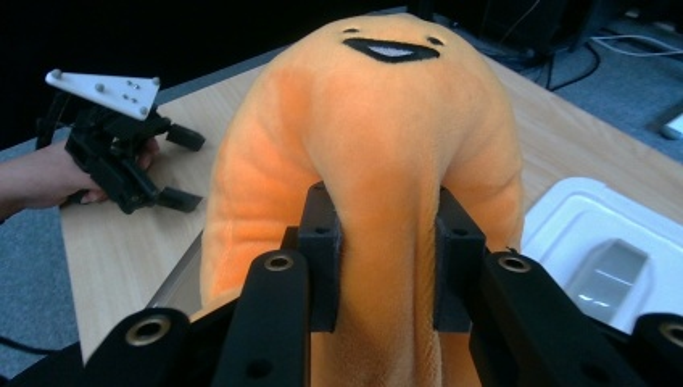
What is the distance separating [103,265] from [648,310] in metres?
0.492

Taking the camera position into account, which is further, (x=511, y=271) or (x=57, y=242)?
(x=57, y=242)

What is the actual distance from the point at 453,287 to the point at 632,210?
0.372 m

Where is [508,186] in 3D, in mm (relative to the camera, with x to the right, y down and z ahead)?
(55, -2, 116)

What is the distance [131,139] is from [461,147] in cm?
34.1

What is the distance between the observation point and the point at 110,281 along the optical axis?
0.331m

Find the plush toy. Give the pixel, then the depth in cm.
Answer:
[379,145], 8.0 cm

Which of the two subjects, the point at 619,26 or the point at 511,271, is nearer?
the point at 511,271

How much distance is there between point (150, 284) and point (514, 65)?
1624 millimetres

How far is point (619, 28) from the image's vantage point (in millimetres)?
1637

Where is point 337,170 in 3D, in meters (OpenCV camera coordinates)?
(-0.001, -0.005, 0.084)

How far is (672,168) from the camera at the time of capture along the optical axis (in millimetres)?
381

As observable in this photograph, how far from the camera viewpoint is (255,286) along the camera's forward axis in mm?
64

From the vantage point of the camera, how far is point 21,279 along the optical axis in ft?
3.491

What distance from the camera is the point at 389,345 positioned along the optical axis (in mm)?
84

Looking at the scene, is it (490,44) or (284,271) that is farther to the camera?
(490,44)

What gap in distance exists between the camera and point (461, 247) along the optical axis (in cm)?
7.6

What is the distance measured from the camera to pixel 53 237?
3.793ft
